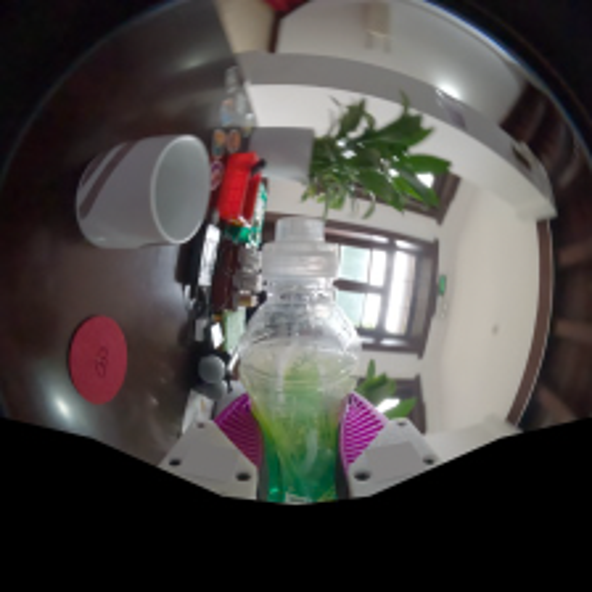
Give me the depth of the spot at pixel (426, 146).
Approximately 1054 millimeters
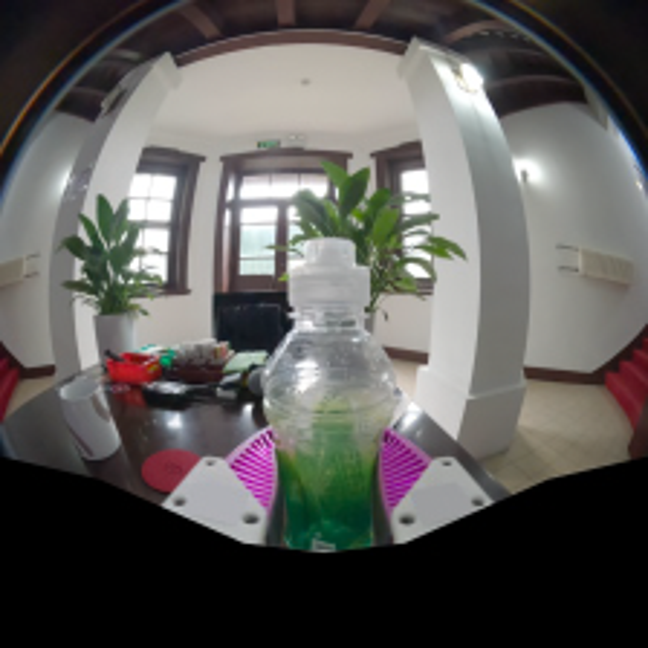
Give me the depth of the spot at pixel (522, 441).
Approximately 1131 millimeters
